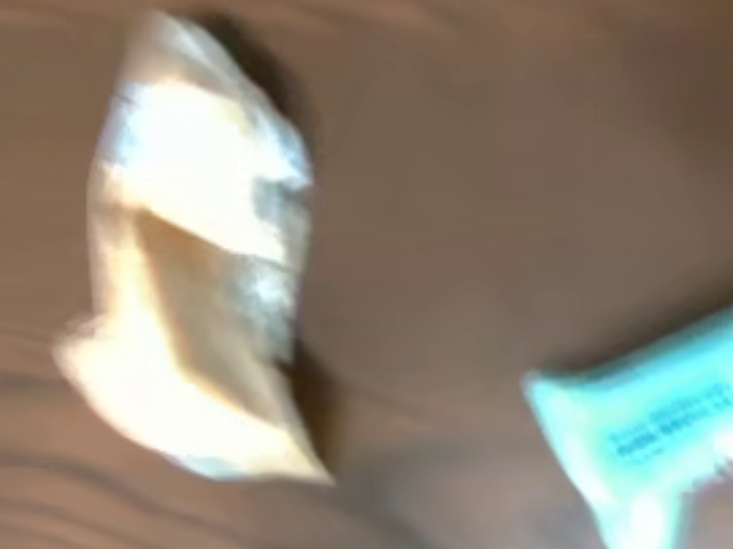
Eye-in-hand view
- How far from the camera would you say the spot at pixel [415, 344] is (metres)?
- 0.398 metres
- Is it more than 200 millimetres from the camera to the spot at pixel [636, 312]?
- Yes
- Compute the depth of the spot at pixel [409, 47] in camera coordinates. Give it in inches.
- 16.3 inches
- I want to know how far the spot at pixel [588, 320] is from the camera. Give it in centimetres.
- 37.2 centimetres
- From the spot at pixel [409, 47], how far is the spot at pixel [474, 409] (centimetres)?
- 17.0 centimetres
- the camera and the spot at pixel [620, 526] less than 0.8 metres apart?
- Yes
